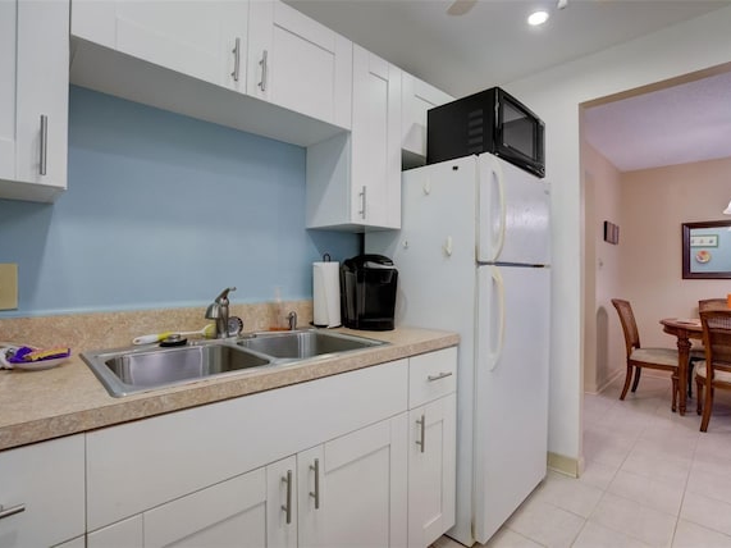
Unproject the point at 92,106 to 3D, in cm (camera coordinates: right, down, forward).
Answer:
(-93, -57, 134)

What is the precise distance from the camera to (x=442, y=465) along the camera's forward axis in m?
1.55

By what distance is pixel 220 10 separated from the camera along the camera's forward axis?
4.15ft

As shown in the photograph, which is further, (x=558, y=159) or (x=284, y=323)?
(x=558, y=159)

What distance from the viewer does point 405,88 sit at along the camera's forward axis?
6.17ft

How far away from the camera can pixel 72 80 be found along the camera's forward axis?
4.17ft

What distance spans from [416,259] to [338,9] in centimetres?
120

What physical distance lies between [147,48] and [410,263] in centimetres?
127

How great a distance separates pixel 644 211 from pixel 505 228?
4012 mm

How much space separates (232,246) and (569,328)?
189 cm

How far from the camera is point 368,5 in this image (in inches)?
67.7

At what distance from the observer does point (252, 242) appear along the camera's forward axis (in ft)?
5.71

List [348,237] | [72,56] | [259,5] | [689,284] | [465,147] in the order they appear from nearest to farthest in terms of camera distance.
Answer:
[72,56] → [259,5] → [465,147] → [348,237] → [689,284]

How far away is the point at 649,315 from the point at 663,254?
739mm

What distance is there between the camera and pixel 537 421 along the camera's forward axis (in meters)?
1.91

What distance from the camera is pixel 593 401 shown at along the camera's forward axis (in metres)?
3.45

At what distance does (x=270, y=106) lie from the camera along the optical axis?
1433 mm

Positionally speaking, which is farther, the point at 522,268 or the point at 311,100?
the point at 522,268

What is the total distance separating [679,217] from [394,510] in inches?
188

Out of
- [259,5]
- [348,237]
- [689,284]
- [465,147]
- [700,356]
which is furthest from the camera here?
[689,284]

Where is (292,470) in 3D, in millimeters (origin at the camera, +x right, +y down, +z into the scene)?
(-199, 542, 1061)

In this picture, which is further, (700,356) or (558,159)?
(700,356)

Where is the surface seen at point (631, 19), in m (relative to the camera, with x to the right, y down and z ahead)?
(1.28, -1.22, 1.78)
